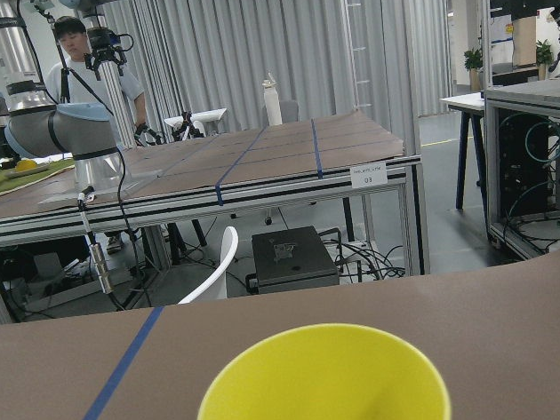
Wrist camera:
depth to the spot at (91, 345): 0.354 m.
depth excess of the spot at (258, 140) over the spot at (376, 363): 1.507 m.
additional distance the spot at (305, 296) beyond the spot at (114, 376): 0.061 m.
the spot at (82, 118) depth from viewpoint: 1.113 m.
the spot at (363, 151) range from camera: 1.080 m.
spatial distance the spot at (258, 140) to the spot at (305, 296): 1.373 m.
